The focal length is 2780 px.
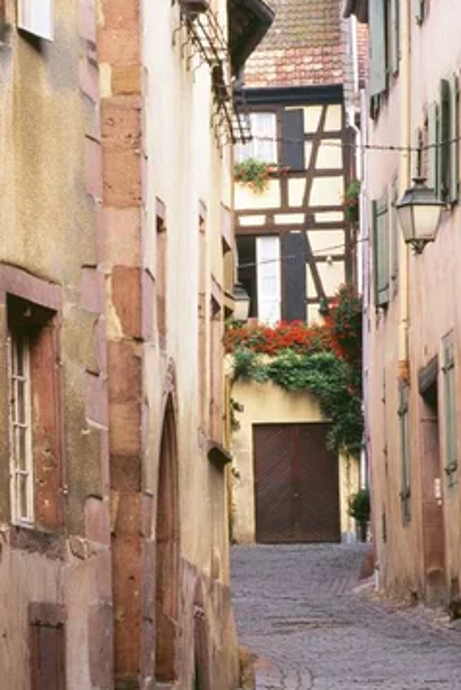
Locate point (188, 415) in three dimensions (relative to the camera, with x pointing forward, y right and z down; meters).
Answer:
(22.79, -0.34, 0.58)

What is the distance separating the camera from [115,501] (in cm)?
1851

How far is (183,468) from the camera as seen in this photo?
72.2ft

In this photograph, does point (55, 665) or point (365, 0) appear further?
point (365, 0)

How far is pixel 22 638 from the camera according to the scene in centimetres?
1623

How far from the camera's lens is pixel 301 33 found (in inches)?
2124

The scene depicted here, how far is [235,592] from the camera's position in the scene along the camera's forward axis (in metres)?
37.5

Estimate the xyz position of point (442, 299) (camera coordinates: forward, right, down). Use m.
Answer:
(33.67, 2.57, -0.55)

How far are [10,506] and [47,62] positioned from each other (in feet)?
9.22

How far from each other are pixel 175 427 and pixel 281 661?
6.37 meters

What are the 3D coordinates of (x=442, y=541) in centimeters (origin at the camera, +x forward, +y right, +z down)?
(3460, 264, 245)

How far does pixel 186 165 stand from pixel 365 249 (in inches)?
876

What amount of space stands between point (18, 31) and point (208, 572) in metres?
8.55

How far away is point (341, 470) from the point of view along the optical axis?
2037 inches

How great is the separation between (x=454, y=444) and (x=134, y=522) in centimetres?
1480

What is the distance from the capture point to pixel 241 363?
51298mm

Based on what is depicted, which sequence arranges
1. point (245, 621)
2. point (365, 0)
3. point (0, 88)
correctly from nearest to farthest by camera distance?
point (0, 88) < point (245, 621) < point (365, 0)

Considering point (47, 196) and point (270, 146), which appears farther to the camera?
point (270, 146)

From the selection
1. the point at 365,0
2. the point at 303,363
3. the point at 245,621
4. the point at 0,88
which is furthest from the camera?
the point at 303,363

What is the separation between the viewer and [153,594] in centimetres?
1908

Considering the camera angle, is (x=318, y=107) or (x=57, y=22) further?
(x=318, y=107)

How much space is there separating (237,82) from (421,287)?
22.2ft

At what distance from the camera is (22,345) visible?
1719cm
